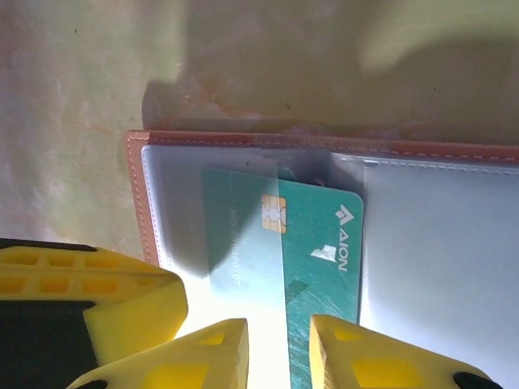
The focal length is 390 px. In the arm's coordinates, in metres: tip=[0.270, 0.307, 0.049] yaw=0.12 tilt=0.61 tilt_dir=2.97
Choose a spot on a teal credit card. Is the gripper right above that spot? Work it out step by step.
Teal credit card: at (283, 239)
Going straight down, the gripper lands at: (331, 284)
Offset right in the image ≈ -0.016 m
Offset up in the image ≈ 0.011 m
Image right, in the arm's axes = (cos(yaw), sin(yaw)) = (cos(0.12), sin(0.12)) = (0.993, 0.120)
Image up, in the arm's axes = (-sin(yaw), cos(yaw)) = (-0.120, 0.993)
Move = offset right × image right + offset up × image up = -0.016 × (0.993, 0.120) + 0.011 × (-0.120, 0.993) = (-0.017, 0.009) m
New position = tip + move = (0.270, 0.307) + (-0.017, 0.009) = (0.253, 0.316) m
Length of the move = √((-0.017)² + 0.009²) = 0.019 m
Lined up (within 0.02 m)? 0.019 < 0.02, so yes
